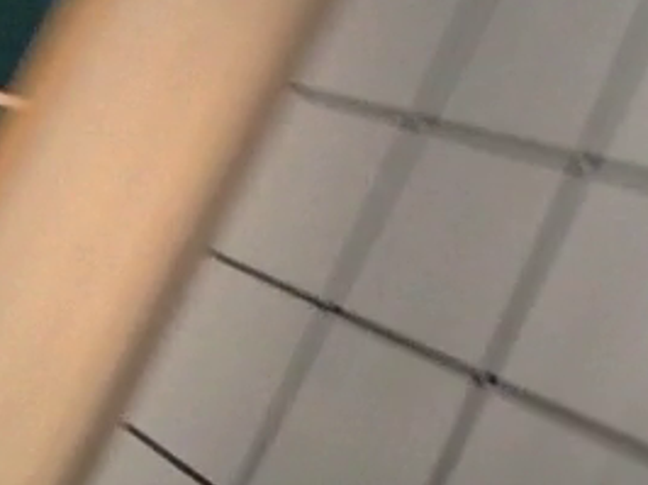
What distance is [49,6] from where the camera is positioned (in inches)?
19.30

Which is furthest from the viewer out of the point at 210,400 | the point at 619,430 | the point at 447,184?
the point at 210,400

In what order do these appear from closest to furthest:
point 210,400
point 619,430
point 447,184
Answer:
1. point 619,430
2. point 447,184
3. point 210,400

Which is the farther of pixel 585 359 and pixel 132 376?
pixel 132 376

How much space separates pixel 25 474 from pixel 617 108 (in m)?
0.36

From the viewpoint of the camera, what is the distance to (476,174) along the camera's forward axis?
16.96 inches

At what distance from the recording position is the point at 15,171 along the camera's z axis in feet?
1.64

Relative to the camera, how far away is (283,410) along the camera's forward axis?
1.498ft

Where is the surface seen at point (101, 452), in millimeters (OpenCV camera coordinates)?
(-114, 110, 533)

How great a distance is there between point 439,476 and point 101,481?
0.21 meters

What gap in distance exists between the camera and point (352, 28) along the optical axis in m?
0.53

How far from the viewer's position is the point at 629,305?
0.35 metres

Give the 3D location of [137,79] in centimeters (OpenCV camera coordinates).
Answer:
(-9.4, -8.4, 52.3)

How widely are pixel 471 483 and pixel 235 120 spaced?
0.27 metres

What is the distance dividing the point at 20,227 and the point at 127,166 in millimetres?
61

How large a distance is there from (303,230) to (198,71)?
114 millimetres

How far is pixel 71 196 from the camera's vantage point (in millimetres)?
517

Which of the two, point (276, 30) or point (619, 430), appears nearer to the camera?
point (619, 430)

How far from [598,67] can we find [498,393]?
0.15 metres

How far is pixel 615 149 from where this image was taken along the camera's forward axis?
386mm

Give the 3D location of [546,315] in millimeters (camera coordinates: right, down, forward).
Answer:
(89, 29, 378)

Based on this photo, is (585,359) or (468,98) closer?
(585,359)

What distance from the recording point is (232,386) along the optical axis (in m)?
0.48
